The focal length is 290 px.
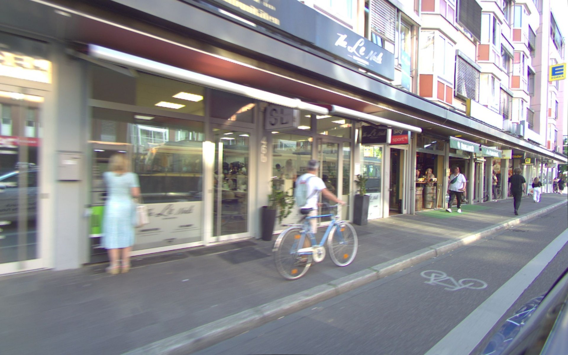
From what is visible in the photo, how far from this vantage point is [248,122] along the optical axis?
19.6 ft

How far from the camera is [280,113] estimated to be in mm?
5724

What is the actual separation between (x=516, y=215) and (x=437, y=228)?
17.8ft

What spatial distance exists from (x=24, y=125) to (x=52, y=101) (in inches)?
17.7

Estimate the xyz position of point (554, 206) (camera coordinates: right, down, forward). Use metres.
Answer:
(14.50, 1.66, 15.50)

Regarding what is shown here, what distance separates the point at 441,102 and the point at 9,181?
1199 centimetres

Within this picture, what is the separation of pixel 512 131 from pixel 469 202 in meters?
5.97

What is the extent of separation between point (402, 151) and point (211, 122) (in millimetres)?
7732

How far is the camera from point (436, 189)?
39.8 feet

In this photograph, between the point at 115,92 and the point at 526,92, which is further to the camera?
the point at 526,92

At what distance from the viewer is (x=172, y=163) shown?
16.4ft

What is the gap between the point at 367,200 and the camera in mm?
7994

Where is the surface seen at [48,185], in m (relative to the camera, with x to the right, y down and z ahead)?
(-3.11, 0.15, 3.94)

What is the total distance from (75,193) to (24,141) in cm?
84

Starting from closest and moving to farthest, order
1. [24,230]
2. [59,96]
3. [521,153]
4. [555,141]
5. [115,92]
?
1. [24,230]
2. [59,96]
3. [115,92]
4. [521,153]
5. [555,141]

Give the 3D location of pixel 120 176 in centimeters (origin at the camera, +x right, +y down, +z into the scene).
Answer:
(-215, 3, 395)

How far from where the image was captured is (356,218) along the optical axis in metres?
8.18

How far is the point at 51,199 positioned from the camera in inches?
156

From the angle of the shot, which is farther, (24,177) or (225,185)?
(225,185)

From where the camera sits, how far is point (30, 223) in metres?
3.74

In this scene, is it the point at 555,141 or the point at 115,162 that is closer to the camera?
the point at 115,162

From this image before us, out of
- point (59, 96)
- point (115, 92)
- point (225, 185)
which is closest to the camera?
point (59, 96)

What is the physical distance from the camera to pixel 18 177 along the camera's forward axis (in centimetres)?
376
